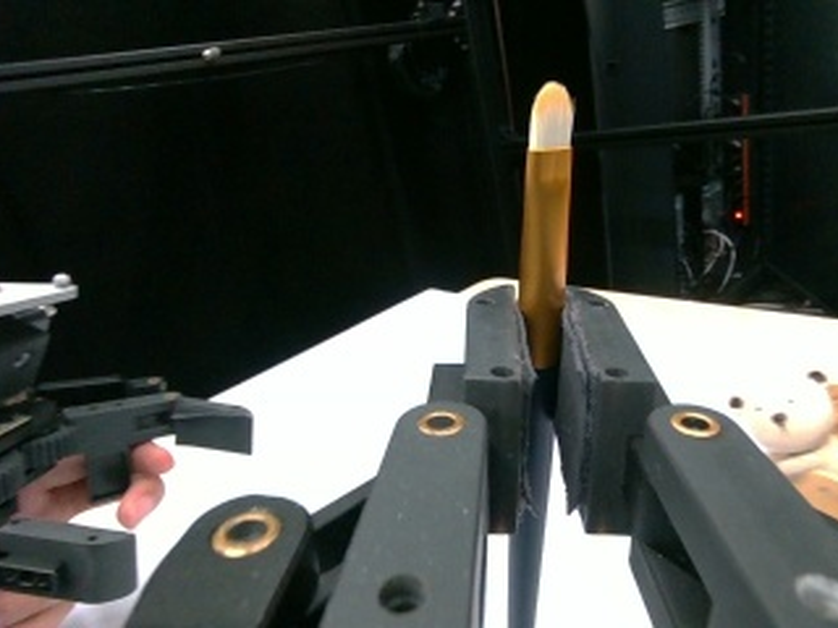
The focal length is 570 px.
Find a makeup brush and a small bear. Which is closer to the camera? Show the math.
Makeup brush: pixel (543, 265), depth ≈ 9.7 cm
Small bear: pixel (781, 412), depth ≈ 18.4 cm
Depths: 9.7 < 18.4
Closer: makeup brush
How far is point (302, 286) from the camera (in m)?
1.291
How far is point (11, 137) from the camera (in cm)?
88.9
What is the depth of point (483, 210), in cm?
160.5
